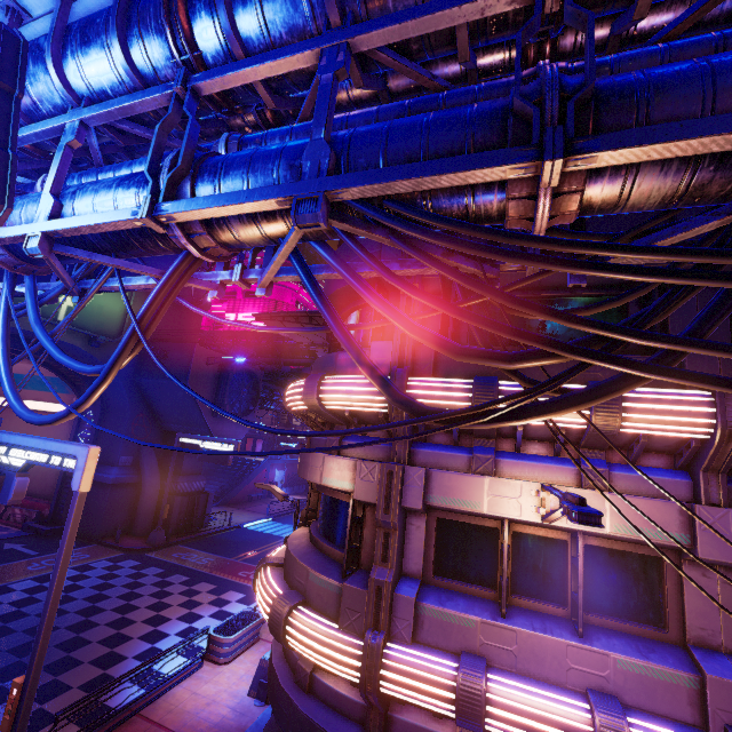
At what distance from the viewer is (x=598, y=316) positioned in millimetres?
7363

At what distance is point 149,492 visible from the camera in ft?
84.7

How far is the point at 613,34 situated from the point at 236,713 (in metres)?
17.3

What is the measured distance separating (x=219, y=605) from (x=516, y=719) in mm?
16219

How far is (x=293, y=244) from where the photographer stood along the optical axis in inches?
193

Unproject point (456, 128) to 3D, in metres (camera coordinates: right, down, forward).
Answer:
(1.00, -2.62, 4.04)

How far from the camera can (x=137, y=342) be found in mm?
6289

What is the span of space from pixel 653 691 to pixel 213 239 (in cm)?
938

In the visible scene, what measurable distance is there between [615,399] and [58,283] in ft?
38.3

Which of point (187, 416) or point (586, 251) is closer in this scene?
point (586, 251)

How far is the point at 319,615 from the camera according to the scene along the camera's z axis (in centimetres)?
706

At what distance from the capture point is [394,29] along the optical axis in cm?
439

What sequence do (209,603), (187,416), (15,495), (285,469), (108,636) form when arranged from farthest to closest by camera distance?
(285,469) → (187,416) → (209,603) → (108,636) → (15,495)

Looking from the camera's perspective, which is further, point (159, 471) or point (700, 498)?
point (159, 471)

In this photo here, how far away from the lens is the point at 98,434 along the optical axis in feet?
87.0

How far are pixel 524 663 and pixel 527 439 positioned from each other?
3.61m

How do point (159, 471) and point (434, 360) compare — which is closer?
point (434, 360)

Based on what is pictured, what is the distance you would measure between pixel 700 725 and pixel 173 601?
19230 millimetres

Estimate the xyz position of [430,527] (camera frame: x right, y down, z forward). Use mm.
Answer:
(1294, 3240, 7328)

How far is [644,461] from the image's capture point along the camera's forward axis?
20.9ft

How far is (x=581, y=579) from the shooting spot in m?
6.02

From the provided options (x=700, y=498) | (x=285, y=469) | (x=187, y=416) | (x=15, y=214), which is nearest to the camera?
(x=700, y=498)

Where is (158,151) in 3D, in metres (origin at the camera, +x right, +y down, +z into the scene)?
(-3.11, -3.21, 5.48)
